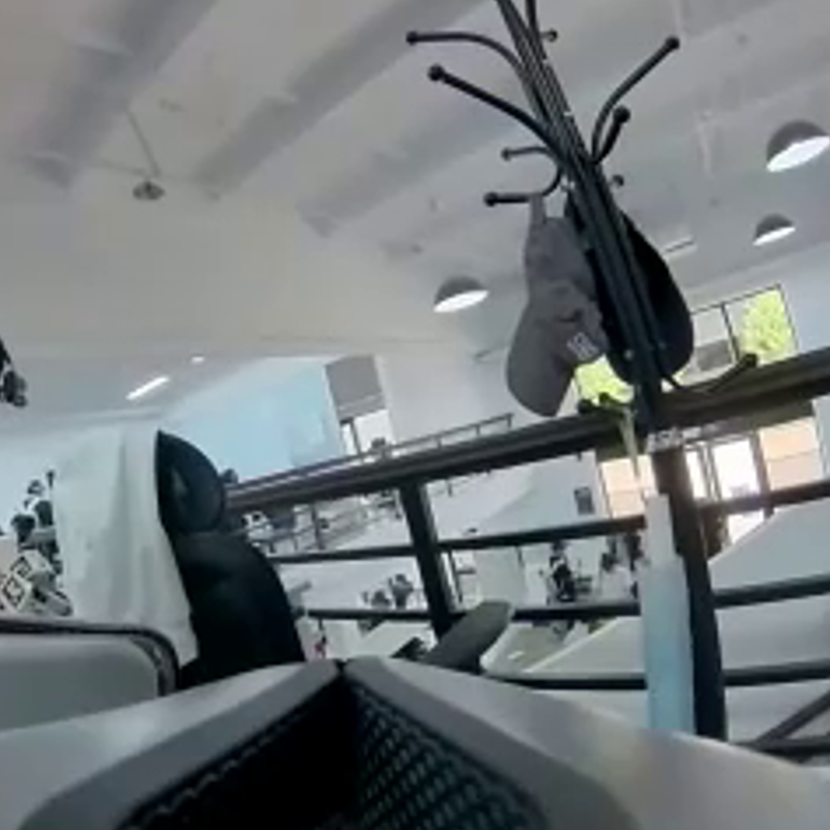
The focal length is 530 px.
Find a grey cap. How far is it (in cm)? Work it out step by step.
Pixel: (555, 337)
Opposite edges: (548, 416), (576, 236)
Apparent span = sqrt((576 - 548)**2 + (416 - 236)**2) = 182 px
True span ~ 25.2 cm
Depth = focal length * true span / apparent span = 530 * 25.2 / 182 = 73.4 cm
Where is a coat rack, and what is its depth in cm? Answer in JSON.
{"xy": [579, 162], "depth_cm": 66.9}
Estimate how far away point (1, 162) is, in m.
3.207
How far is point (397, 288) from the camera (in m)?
5.802
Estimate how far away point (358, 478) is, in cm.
136.4
